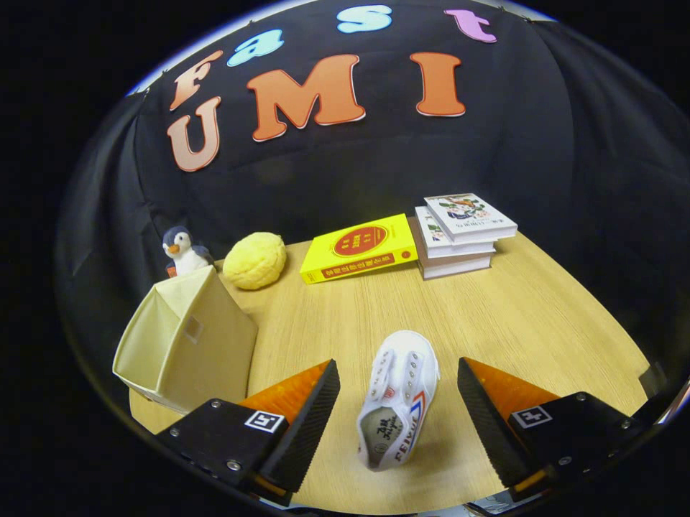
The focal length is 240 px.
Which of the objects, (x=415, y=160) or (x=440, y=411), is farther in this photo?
(x=415, y=160)

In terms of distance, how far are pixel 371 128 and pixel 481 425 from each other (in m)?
0.75

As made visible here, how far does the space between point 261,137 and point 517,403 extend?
848 mm

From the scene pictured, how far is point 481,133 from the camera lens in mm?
548

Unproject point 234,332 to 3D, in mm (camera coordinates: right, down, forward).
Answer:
(-194, 137, 353)

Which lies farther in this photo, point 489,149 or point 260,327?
point 489,149

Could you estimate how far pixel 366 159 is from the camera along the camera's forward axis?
660mm

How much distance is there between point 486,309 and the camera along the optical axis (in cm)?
34.3

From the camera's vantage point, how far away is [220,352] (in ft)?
0.96

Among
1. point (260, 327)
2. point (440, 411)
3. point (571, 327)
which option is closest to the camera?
point (440, 411)

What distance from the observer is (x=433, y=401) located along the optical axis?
228 millimetres

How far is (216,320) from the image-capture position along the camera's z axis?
0.32m

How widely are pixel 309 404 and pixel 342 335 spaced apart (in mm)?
297

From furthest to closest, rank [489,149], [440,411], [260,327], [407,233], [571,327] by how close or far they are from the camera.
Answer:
1. [489,149]
2. [407,233]
3. [260,327]
4. [571,327]
5. [440,411]

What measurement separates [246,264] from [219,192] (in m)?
0.46

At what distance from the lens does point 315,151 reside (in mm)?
659

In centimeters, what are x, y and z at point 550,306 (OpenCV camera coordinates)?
(36.0, 9.9, 29.4)

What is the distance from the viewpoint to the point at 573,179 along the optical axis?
49.3cm

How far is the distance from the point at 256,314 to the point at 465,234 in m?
0.47

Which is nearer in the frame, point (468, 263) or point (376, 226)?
point (468, 263)

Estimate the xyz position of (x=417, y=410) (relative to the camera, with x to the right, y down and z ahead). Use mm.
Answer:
(65, 183, 189)

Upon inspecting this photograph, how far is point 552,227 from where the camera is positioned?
61.2 cm

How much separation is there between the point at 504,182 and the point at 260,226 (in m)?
0.87
